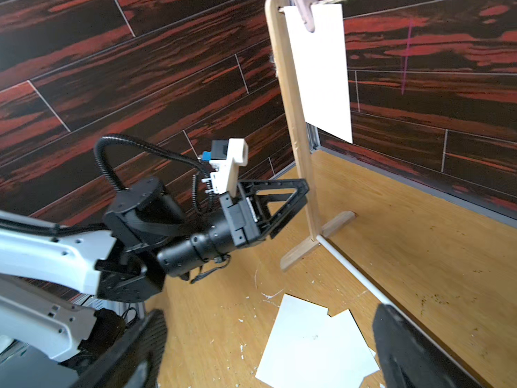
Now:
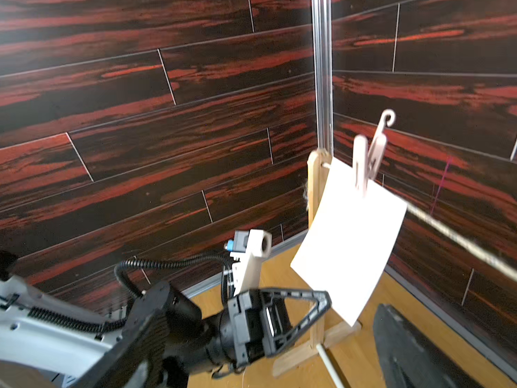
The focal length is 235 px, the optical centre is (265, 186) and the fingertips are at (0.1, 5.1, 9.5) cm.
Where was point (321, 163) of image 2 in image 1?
[277, 7]
